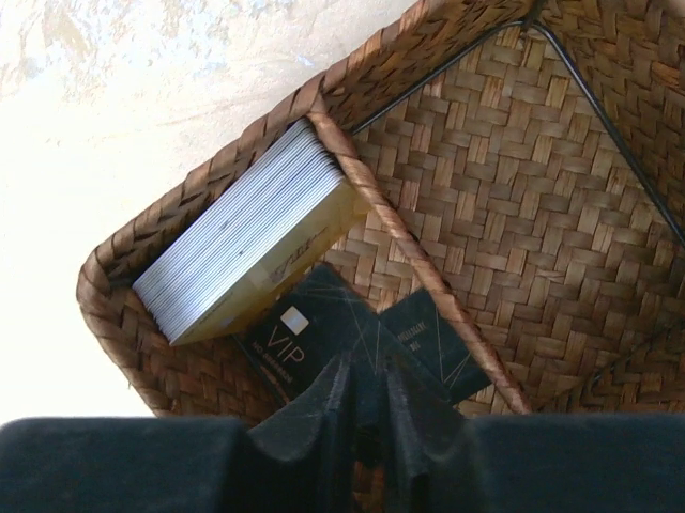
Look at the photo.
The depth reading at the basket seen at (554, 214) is 19.0 centimeters.
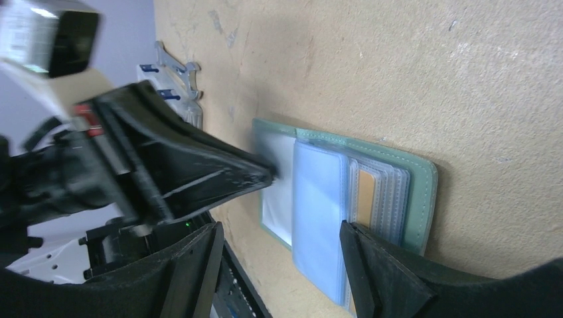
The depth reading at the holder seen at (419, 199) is 12.9 centimeters.
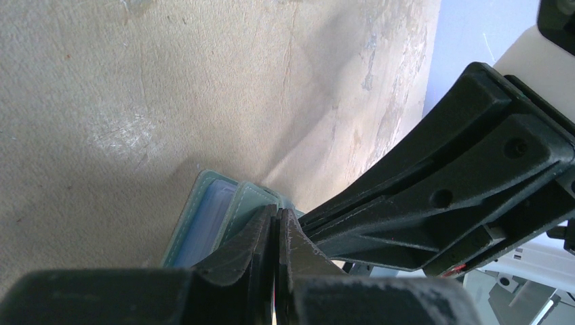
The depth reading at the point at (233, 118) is 14.9 centimeters.
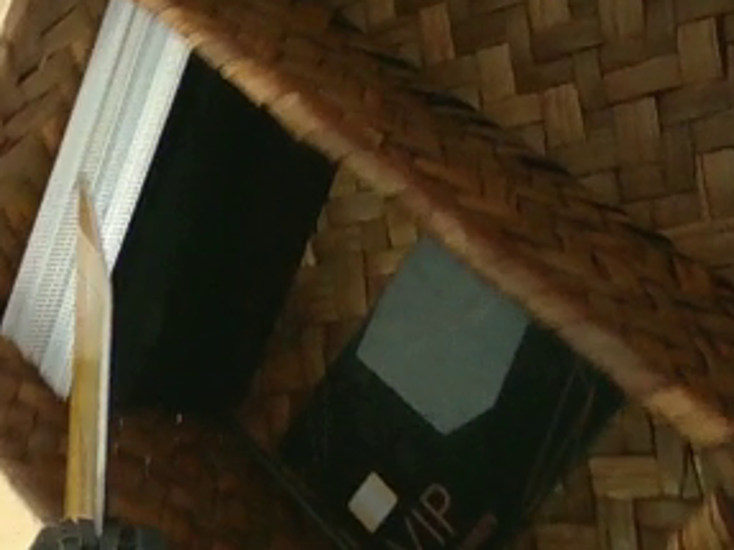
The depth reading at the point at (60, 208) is 23.4 centimeters.
